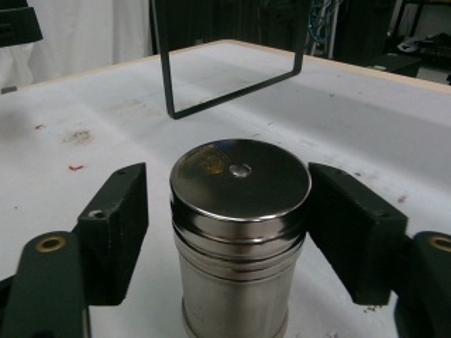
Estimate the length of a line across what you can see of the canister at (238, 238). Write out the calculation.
Physical size ≈ 3.5 cm
Endpoints: (174, 238), (303, 238)
Size in pixels = 303 - 174 = 129 px
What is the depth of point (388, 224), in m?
0.07
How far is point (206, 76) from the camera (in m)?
0.40
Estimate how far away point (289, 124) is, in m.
0.28
